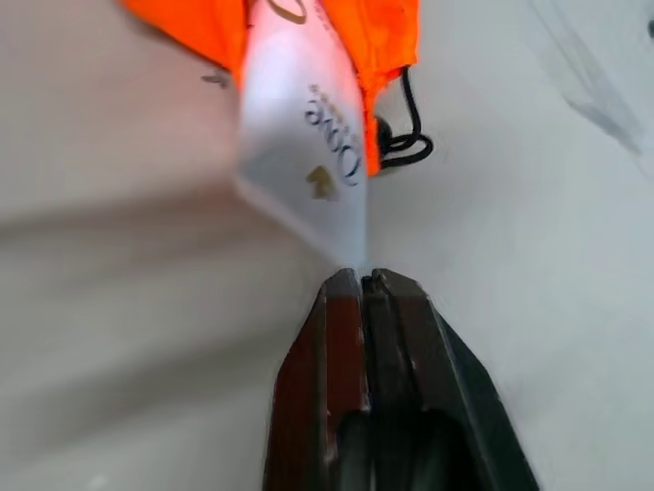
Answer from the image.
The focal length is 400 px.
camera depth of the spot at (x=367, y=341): 68 millimetres
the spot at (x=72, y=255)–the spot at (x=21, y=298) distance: 15 millimetres
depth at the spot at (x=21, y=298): 97 millimetres
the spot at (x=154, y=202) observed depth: 116 millimetres
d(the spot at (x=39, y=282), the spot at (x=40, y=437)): 36 millimetres
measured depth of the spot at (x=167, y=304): 108 millimetres
